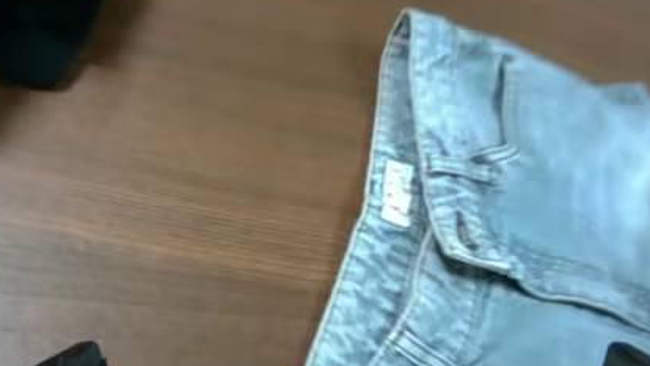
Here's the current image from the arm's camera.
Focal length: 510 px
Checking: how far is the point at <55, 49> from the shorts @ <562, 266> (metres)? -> 0.328 m
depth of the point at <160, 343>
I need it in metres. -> 0.239 m
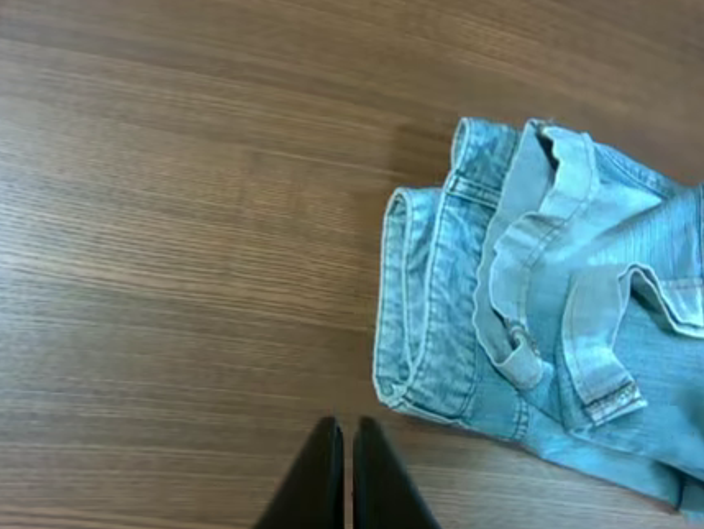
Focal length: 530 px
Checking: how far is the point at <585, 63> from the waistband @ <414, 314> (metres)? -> 0.267 m
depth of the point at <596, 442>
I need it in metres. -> 0.334 m
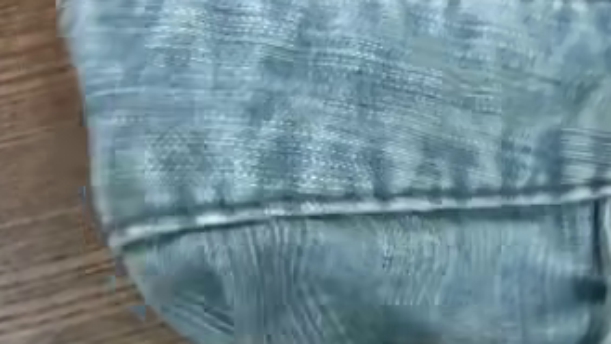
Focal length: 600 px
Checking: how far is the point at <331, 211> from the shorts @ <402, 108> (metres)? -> 0.020 m
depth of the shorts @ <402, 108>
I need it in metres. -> 0.098 m
